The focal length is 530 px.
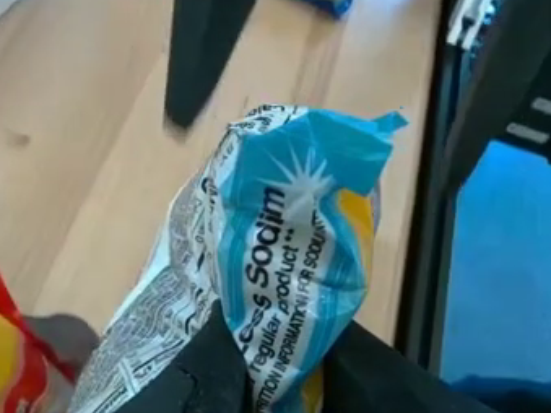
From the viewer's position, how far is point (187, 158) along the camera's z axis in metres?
0.32

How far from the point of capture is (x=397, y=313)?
0.31 meters

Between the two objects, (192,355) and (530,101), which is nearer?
(192,355)

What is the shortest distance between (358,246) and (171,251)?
0.04 metres

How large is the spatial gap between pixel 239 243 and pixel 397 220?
272 mm

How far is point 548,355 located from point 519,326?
0.09m

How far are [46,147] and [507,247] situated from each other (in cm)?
130.6

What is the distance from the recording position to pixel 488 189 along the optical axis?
146.1 cm

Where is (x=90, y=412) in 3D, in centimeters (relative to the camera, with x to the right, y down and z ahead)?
(-3.4, 3.8, 9.3)

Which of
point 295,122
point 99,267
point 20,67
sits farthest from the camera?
point 20,67

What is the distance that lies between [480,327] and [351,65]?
1.03 m

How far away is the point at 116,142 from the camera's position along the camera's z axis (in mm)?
318

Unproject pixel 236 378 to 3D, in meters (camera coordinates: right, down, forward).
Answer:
(-0.005, 0.023, 0.070)

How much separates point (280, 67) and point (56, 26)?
0.16 meters

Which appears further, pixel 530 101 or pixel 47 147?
pixel 530 101

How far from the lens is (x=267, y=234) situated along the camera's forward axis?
0.08 meters

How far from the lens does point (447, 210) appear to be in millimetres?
348

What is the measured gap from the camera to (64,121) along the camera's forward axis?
0.32 metres

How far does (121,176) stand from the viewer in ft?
1.01

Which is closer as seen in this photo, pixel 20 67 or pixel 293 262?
pixel 293 262

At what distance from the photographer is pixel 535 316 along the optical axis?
1.31 m

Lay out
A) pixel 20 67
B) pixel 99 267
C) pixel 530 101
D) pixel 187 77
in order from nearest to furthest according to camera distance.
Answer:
pixel 187 77
pixel 99 267
pixel 20 67
pixel 530 101

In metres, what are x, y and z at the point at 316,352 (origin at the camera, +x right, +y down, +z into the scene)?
(0.006, 0.022, 0.081)
